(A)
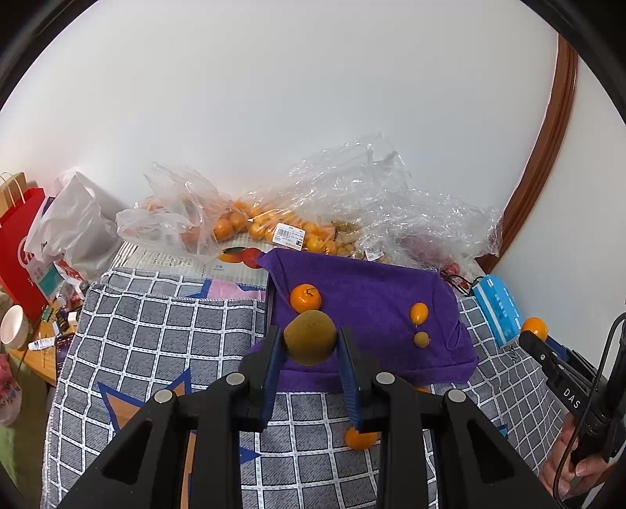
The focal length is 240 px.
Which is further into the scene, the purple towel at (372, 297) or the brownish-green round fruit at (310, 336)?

The purple towel

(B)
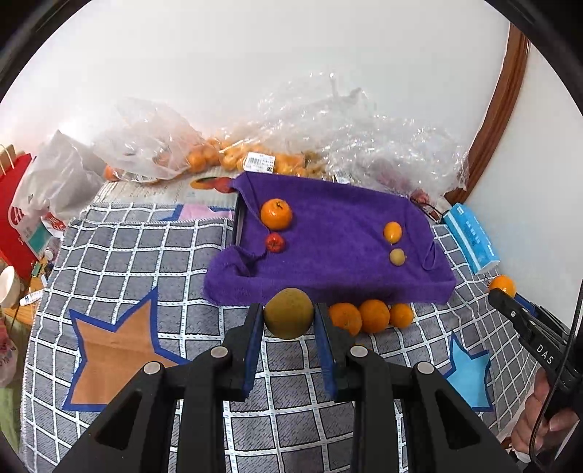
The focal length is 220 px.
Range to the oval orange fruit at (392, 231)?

Approx. 12.9 in

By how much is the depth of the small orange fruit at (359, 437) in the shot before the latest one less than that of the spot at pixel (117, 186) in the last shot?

4.3 in

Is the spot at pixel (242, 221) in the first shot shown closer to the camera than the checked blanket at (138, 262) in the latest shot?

Nope

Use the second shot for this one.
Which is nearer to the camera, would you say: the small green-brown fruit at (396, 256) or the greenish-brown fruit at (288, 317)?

The greenish-brown fruit

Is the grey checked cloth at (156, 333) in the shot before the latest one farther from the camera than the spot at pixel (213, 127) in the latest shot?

Nope

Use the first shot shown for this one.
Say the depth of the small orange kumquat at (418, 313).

Approx. 13.9 in

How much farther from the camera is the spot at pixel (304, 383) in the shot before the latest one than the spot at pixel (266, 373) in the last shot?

2.2 in

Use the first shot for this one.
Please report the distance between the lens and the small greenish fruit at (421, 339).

Approx. 12.8 in

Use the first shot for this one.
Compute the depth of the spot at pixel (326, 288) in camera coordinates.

Approx. 15.1 in

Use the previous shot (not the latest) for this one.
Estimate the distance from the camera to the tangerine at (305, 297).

Approx. 12.4 in

